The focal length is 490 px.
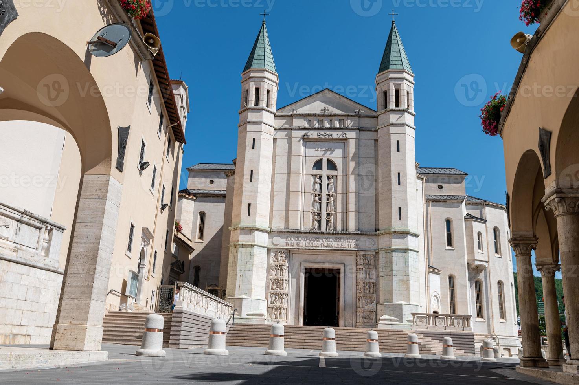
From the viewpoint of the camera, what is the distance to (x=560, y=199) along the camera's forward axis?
379 inches

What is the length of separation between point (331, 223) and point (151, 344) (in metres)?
20.8

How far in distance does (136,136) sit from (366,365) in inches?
549

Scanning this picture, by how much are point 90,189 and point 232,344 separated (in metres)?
16.2

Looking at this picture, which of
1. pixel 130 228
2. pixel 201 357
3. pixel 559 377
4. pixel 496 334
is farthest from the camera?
pixel 496 334

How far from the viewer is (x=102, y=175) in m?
11.0

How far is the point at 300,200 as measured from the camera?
3322 centimetres

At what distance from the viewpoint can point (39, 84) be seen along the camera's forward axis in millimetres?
11250

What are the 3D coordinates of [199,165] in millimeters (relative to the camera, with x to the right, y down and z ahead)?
(-9435, -2781, 51781)

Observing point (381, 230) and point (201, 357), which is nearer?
point (201, 357)

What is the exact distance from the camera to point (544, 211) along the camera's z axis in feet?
49.7

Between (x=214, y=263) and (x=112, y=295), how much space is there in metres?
21.4

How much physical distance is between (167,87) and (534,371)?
22.1 m

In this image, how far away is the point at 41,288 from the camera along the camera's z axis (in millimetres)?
14242

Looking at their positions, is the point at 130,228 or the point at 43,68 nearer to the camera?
the point at 43,68

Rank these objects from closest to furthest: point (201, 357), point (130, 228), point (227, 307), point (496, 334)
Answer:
point (201, 357) → point (130, 228) → point (227, 307) → point (496, 334)

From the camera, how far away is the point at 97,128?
436 inches

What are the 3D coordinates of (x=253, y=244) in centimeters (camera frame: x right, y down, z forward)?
(-226, 327, 3125)

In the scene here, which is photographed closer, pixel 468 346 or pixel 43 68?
pixel 43 68

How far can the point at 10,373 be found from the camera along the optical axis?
720 centimetres

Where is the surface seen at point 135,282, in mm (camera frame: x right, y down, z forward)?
(-7417, 4324, 23781)

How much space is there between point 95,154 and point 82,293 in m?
3.08

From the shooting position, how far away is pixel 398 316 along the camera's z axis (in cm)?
2950
